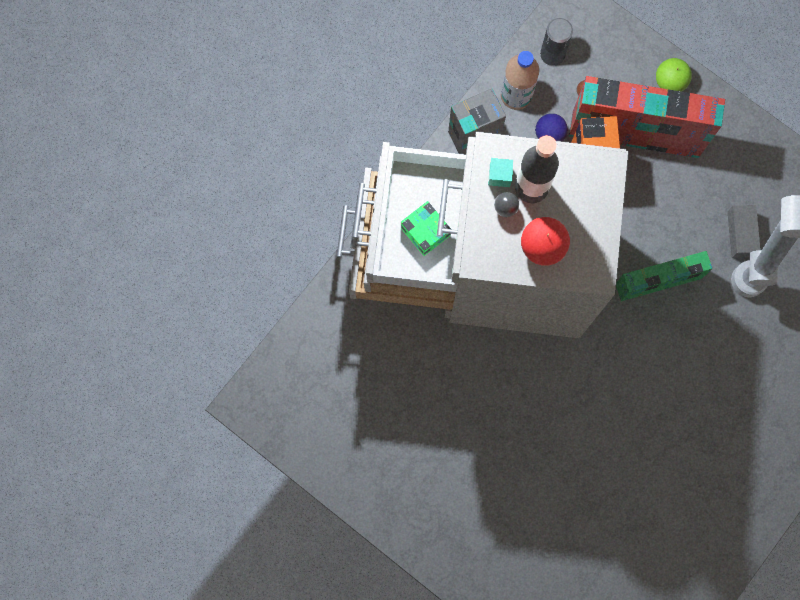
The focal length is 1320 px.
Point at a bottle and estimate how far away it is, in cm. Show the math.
Position in the image: (519, 81)
Edges: (504, 76), (535, 83)
Apparent size = √((535 − 504)² + (83 − 76)²) = 32 px
Actual size ≈ 6.3 cm
Depth = focal length × actual size ÷ apparent size = 1320 × 6.3 ÷ 32 = 259.9 cm
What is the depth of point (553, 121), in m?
2.679
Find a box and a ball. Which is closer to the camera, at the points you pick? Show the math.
Box: at (424, 228), depth ≈ 238.3 cm
Ball: at (552, 127), depth ≈ 267.6 cm
Comparison: 238.3 < 267.6
Closer to the camera: box
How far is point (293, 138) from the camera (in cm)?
369.4
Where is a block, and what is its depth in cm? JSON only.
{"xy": [500, 172], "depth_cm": 223.6}
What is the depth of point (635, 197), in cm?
271.6
